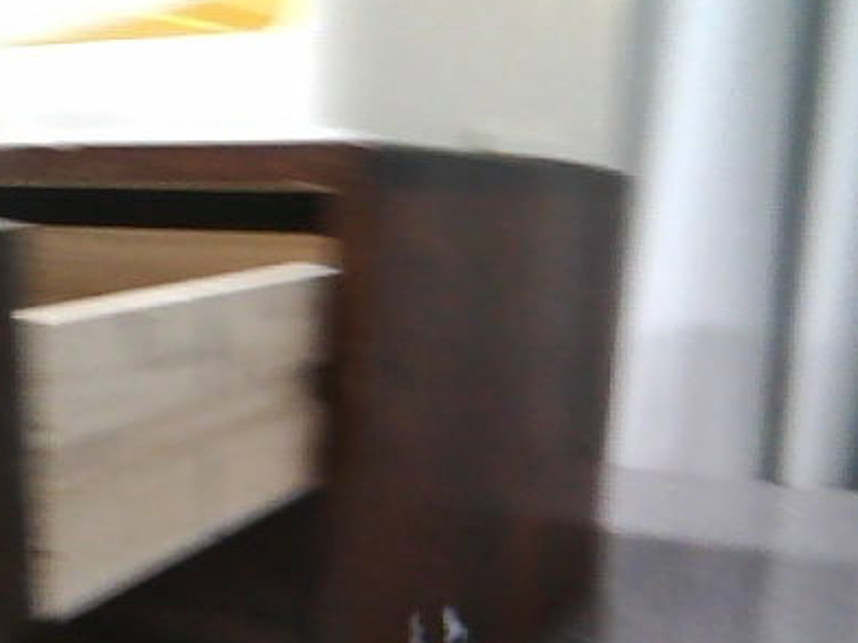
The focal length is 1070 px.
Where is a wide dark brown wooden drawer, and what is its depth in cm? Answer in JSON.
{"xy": [25, 415], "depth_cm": 19.4}
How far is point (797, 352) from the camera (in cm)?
72.1
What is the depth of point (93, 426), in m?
0.212
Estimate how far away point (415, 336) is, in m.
0.314
